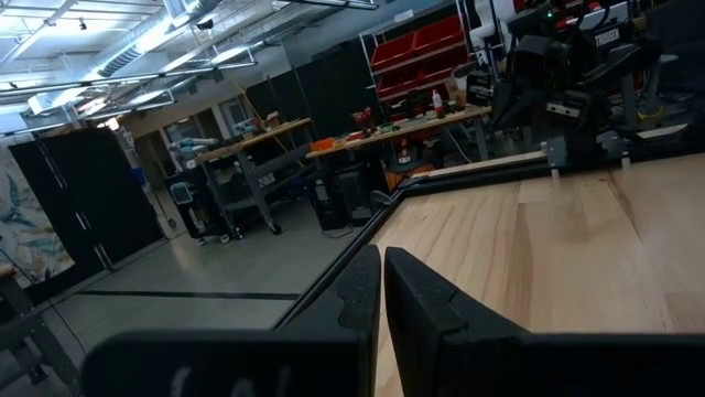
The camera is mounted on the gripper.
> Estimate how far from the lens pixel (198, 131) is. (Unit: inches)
Approx. 212.9in.
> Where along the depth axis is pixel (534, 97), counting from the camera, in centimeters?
Approx. 52.2cm.
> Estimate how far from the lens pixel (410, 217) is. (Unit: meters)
Approx. 0.672m.
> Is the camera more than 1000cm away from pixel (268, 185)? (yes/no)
No.
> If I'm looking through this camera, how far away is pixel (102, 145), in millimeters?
Approx. 4449mm.
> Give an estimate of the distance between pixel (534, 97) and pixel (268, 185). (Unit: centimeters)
Approx. 424.9cm.
